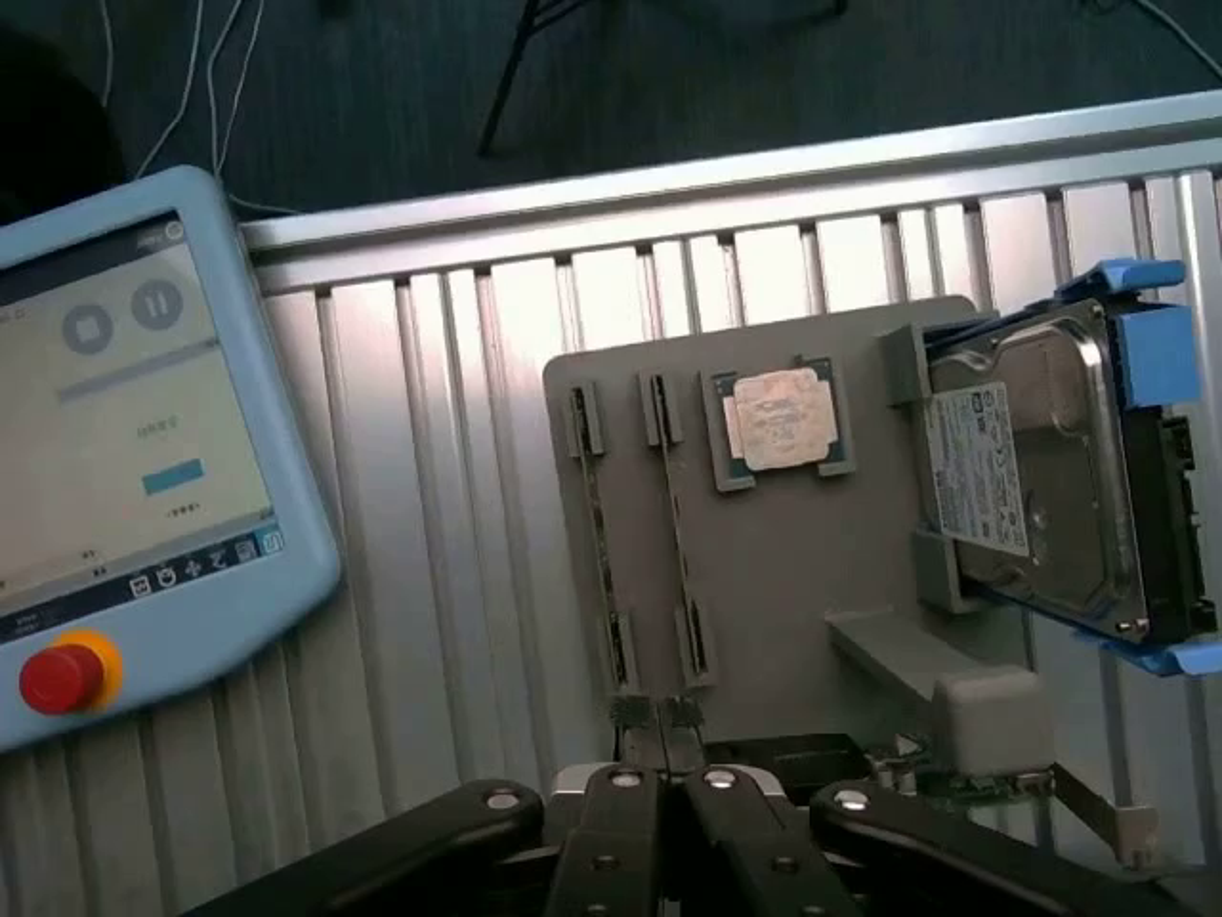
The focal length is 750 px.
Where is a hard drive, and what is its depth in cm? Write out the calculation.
Location: (1058, 495)
Edge pixels: (1050, 302), (1073, 622)
Size in pixels = sqrt((1073 - 1050)**2 + (622 - 302)**2) = 321 px
True size ~ 10.2 cm
Distance = focal length * true size / size in pixels = 750 * 10.2 / 321 = 23.8 cm
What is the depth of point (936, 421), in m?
0.320
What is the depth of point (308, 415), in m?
0.369
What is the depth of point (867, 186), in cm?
36.3
